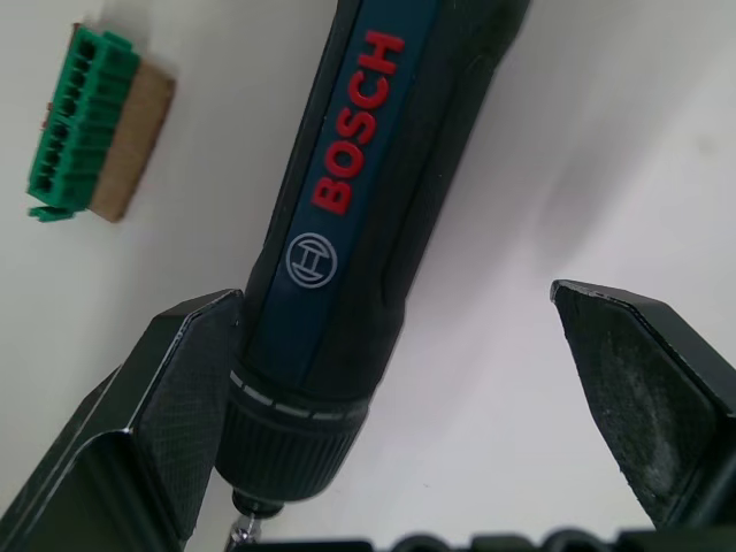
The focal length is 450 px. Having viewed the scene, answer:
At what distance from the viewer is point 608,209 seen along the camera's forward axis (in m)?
0.112

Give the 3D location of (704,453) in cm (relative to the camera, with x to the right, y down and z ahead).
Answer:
(4.5, 2.4, 6.0)

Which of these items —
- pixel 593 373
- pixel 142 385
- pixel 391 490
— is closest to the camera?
pixel 142 385

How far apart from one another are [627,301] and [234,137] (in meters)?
0.100

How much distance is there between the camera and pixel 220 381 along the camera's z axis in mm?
93

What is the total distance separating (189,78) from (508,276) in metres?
0.098

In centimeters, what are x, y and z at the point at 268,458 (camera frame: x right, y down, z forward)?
(-2.2, 4.2, 10.2)

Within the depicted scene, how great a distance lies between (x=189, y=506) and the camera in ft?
0.243

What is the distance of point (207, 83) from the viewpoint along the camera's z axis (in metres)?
0.118

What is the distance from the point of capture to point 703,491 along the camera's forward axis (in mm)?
61

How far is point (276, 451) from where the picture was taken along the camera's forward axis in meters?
0.101

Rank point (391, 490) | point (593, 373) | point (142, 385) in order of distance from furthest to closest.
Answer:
point (391, 490), point (593, 373), point (142, 385)

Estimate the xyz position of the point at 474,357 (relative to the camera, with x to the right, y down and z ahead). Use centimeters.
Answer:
(2.6, 2.1, 11.2)

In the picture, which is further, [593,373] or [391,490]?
[391,490]

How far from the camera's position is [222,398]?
9.6cm

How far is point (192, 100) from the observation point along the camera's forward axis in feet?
0.393

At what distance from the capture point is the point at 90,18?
11.8cm

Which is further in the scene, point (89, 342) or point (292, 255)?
point (89, 342)

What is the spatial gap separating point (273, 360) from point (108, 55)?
0.085 meters

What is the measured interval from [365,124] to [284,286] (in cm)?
3.6

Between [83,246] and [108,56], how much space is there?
56mm

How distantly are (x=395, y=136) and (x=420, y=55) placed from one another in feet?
0.048

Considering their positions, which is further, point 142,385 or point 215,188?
point 215,188
